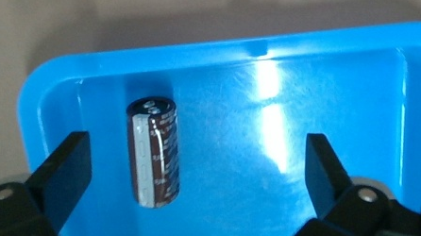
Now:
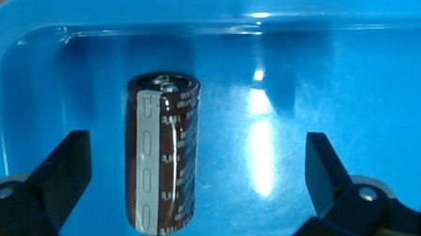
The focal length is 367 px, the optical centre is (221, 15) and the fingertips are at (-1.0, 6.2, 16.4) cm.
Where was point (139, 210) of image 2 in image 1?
[141, 192]
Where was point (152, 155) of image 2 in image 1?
[146, 156]
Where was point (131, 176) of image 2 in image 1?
[134, 170]
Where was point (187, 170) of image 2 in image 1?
[171, 163]
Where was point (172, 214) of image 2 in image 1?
[163, 193]
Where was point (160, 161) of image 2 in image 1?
[152, 160]
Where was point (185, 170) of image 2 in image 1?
[169, 164]
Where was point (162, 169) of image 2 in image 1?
[154, 164]
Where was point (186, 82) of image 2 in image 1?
[166, 105]
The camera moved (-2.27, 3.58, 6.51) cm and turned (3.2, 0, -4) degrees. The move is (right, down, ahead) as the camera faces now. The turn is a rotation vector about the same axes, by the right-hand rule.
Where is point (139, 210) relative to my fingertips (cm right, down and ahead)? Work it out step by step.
In image 1: (141, 192)
Lens distortion: small, but the shift is too small to rely on once the turn is undone
Depth: about 14.9 cm
Right of the camera = (x - centre x) * depth / focal length = (139 - 221) * 14.9 / 367 = -3.3 cm
Down from the camera = (y - centre y) * depth / focal length = (210 - 15) * 14.9 / 367 = 7.9 cm
From the fingertips = (right, down, depth) - fingertips = (-3.3, 7.9, 14.9) - (-1.0, 6.2, 16.4) = (-2.3, 1.7, -1.5) cm
Would the fingertips close on that exact spot? maybe
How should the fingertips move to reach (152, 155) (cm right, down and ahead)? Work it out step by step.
In image 1: (146, 156)
Lens distortion: small
With the camera's turn undone = (146, 156) rotated by (-3.2, 0, 4) degrees = (134, 174)
Disparity in y = 174 - 155 = 19 px
Pixels from centre = 174 - 15 = 159 px
Depth = (focal length * move down - pixels from centre * move ahead) / disparity = (367 * 3.58 - 159 * 6.51) / 19 = (1313.86 - 1035.09) / 19 = 278.77 / 19 = 14.7 cm
Right of the camera = (x - centre x) * depth / focal length = (152 - 221) * 14.7 / 367 = -2.8 cm
Down from the camera = (y - centre y) * depth / focal length = (155 - 15) * 14.7 / 367 = 5.6 cm
From the fingertips = (right, down, depth) - fingertips = (-2.8, 5.6, 14.7) - (-1.0, 6.2, 16.4) = (-1.8, -0.6, -1.7) cm
Would the fingertips close on that exact spot? maybe
